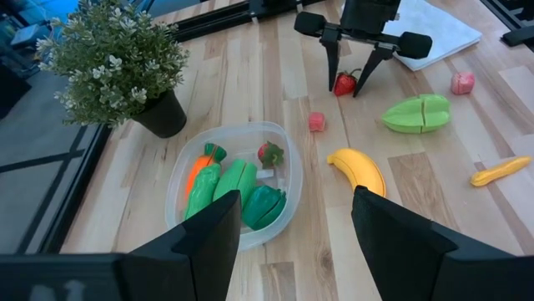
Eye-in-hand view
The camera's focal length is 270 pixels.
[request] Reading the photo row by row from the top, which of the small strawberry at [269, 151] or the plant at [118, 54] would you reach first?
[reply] the plant
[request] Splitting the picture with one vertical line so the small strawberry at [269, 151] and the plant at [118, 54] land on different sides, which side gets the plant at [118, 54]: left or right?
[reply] left
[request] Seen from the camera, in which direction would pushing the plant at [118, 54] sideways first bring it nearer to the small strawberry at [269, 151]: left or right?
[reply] right
